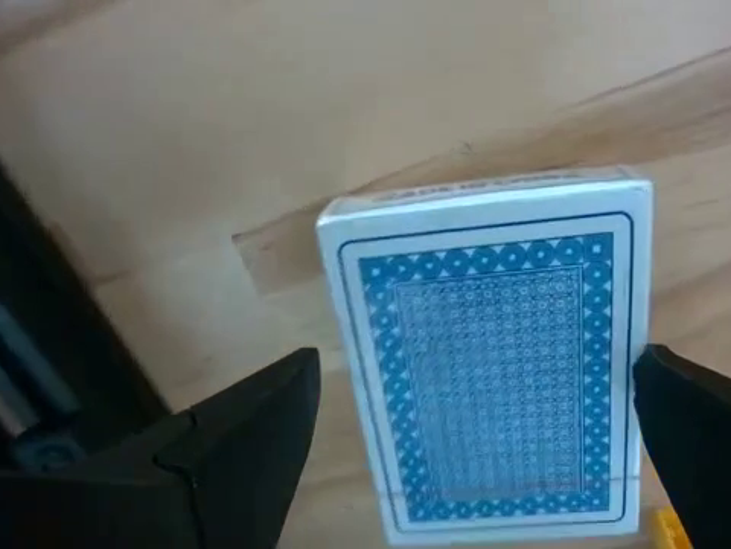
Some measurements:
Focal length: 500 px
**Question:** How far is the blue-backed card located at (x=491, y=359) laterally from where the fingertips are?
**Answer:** Right: 0.3 cm.

